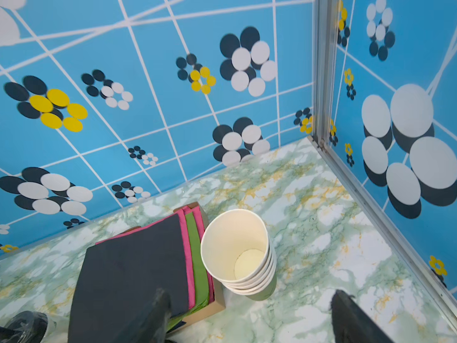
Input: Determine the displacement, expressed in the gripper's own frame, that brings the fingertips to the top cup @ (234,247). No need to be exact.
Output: left: 2 centimetres, then down: 15 centimetres, then forward: 19 centimetres
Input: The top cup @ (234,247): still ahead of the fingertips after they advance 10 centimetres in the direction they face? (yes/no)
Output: yes
